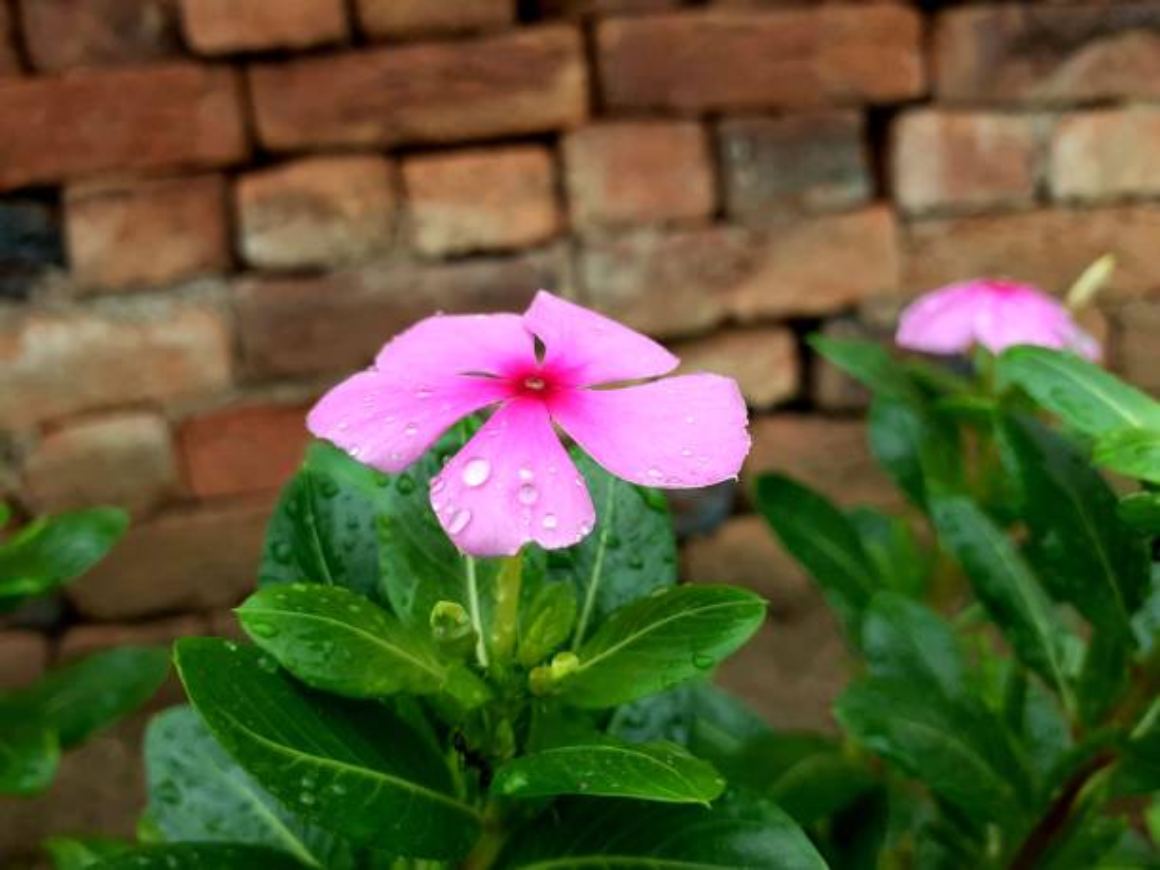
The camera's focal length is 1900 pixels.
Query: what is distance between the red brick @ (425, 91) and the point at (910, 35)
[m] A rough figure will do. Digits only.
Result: 0.3
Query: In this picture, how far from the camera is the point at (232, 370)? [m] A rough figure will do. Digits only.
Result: 1.3
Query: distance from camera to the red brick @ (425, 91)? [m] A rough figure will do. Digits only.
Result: 1.3
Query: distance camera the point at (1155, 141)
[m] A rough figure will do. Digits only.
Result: 1.4
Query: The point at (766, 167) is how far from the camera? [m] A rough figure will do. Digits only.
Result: 1.3
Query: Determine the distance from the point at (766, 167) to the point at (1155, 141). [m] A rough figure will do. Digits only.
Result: 0.3
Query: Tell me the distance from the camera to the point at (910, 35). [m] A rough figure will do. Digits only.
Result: 1.3
